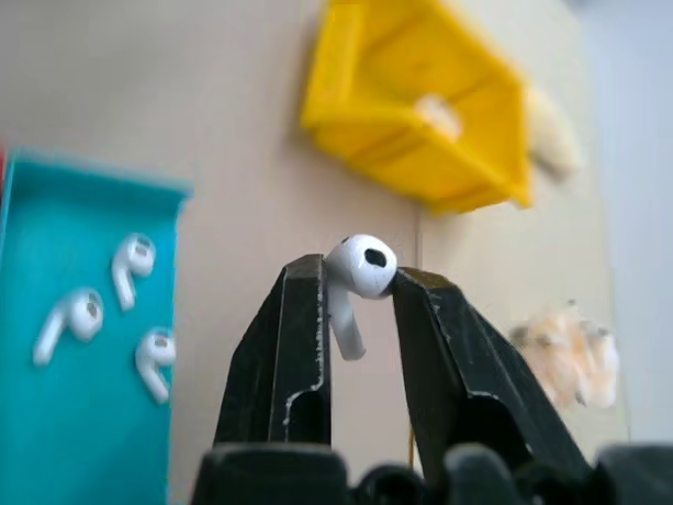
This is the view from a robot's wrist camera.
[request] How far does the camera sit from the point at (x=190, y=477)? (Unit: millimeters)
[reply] Around 200 mm.
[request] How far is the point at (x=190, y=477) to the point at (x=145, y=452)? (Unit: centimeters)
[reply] The distance is about 2.6 cm.
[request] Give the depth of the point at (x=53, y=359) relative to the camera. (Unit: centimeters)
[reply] The depth is 17.1 cm.
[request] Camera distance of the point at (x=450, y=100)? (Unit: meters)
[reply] Its depth is about 0.368 m.
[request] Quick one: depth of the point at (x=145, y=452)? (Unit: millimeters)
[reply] Maybe 188 mm.
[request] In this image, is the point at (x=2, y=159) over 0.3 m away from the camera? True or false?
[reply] false
